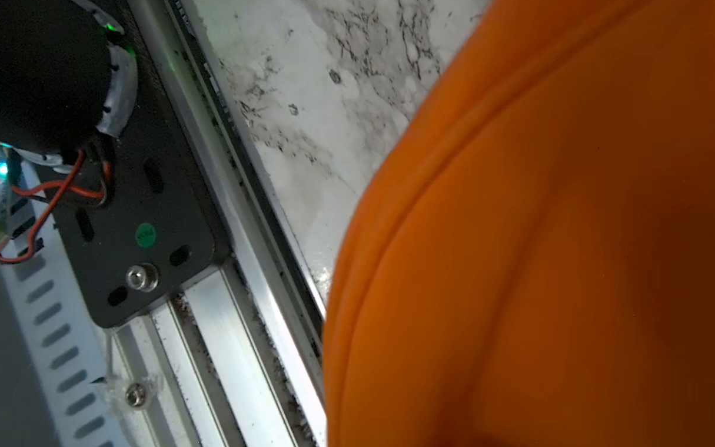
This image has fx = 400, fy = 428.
20 cm — is the spot at (675, 368) closer than that to the camera? Format: JSON
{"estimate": true}

Estimate the camera's range to the spot at (301, 27). Give it in cm. Format: JSON
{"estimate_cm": 18.1}

What is the distance between the camera and the spot at (144, 101), in cm? Format: JSON
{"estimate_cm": 18.9}

Which is more close to camera, the spot at (300, 293) or the spot at (697, 424)? Format: JSON
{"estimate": "spot at (697, 424)"}

From where this photo was taken, how far away is the spot at (53, 242), in cm? Format: JSON
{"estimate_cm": 20.3}

The spot at (144, 101) and the spot at (356, 132): distance, in cm? Format: JSON
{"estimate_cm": 9.6}

What's the depth of the spot at (356, 132) in this frame, in cm? Format: JSON
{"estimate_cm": 16.9}

how far is the spot at (675, 368) from the spot at (53, 242) in real life
Give it in cm. Format: JSON
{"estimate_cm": 26.3}

